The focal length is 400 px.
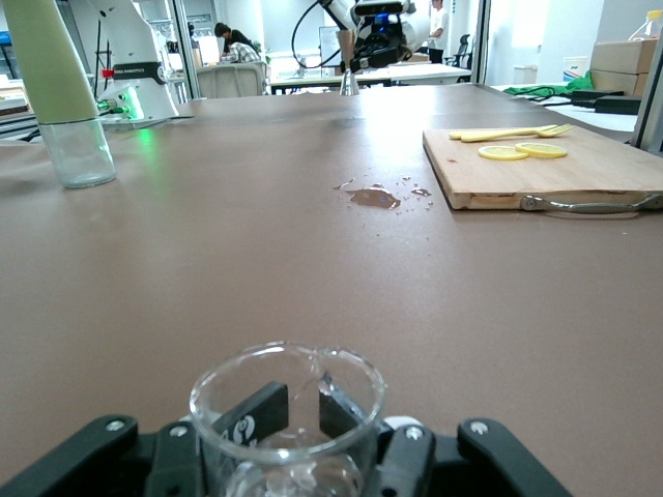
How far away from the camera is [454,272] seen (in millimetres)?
272

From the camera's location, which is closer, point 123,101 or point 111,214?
point 111,214

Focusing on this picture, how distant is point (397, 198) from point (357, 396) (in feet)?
0.993

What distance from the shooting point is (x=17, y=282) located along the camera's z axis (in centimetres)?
29.6

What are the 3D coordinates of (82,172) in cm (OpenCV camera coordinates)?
(-33.3, -10.3, 52.6)

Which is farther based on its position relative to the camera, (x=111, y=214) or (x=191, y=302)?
(x=111, y=214)

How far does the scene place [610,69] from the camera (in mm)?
1024

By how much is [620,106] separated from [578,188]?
2.175ft

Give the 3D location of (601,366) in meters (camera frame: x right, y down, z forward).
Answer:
(0.125, 0.054, 0.186)

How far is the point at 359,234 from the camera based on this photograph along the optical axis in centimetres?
33.9

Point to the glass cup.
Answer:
[287,415]

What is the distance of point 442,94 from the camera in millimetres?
1301

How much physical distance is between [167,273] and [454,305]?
0.665 feet

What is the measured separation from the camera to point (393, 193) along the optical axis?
1.414ft

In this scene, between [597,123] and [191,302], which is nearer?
[191,302]

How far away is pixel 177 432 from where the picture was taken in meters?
0.115

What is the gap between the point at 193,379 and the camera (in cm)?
19.4

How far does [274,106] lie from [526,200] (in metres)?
1.099
